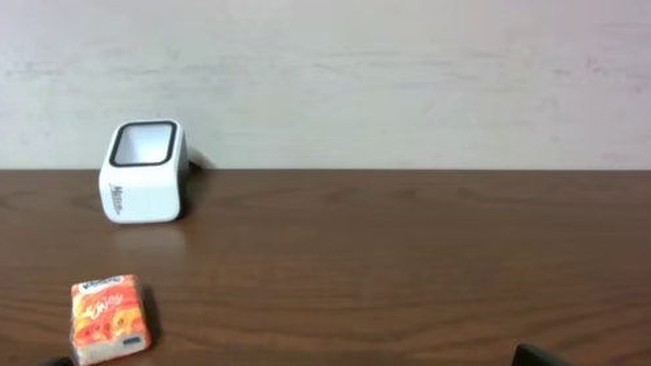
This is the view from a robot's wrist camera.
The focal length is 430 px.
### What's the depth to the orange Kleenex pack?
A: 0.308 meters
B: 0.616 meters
A

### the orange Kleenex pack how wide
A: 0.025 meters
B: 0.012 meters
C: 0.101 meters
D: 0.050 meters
D

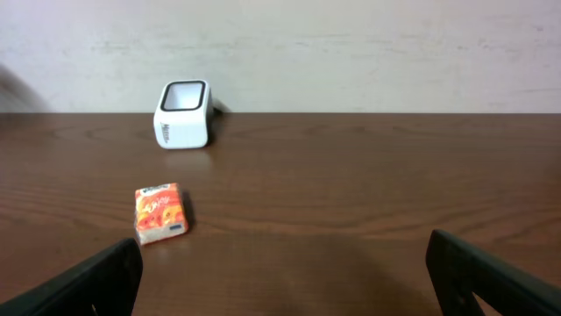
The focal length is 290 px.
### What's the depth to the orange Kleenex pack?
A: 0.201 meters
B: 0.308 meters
B

